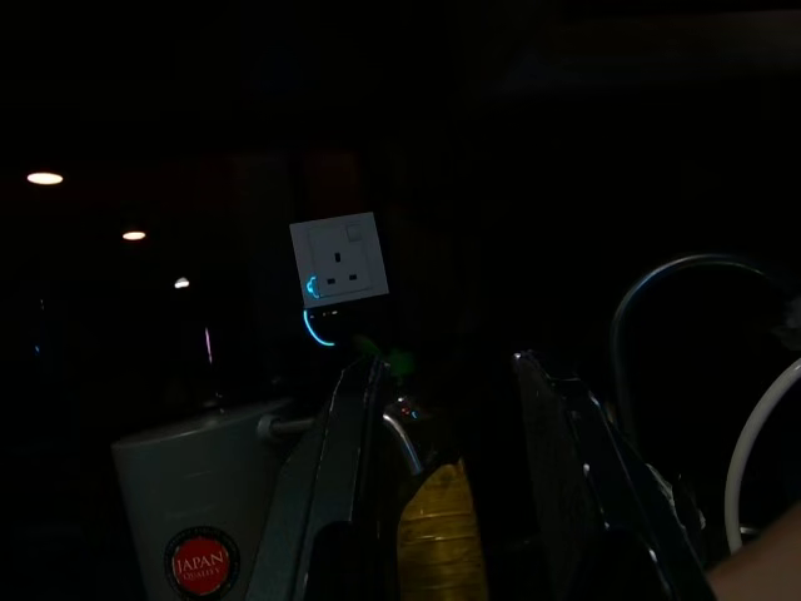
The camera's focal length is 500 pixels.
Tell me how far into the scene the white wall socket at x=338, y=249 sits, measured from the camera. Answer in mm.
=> approximately 498 mm
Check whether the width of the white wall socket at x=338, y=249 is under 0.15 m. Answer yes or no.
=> yes
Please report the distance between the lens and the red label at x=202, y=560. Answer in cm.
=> approximately 32.4 cm
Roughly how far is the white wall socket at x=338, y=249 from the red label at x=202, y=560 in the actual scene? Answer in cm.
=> approximately 28.7 cm
